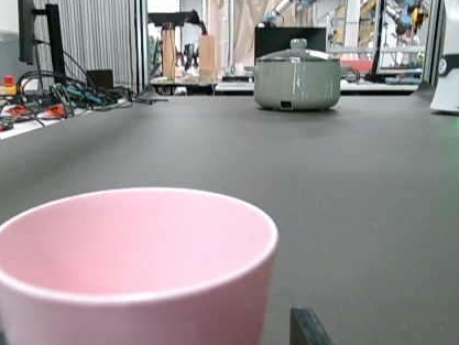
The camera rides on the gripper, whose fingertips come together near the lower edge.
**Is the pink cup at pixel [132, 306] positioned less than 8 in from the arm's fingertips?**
Yes.

